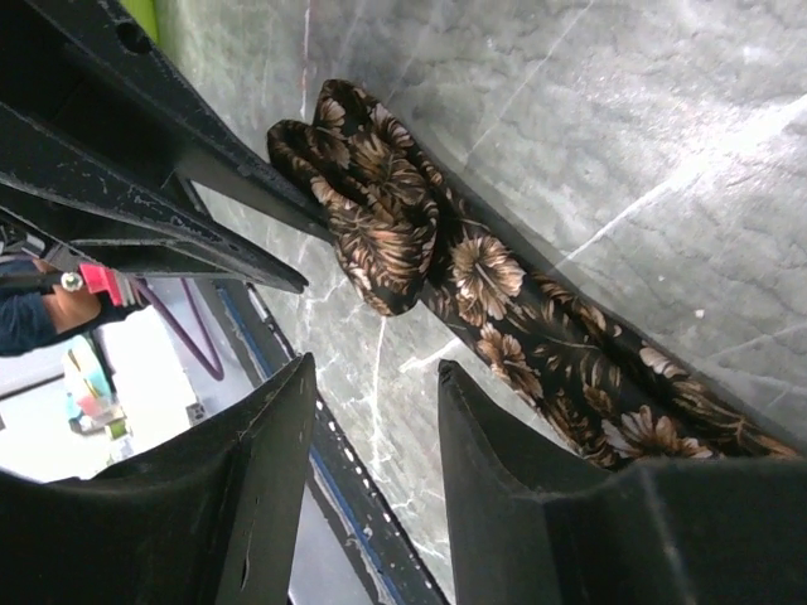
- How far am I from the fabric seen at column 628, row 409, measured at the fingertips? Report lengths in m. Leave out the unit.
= 0.064
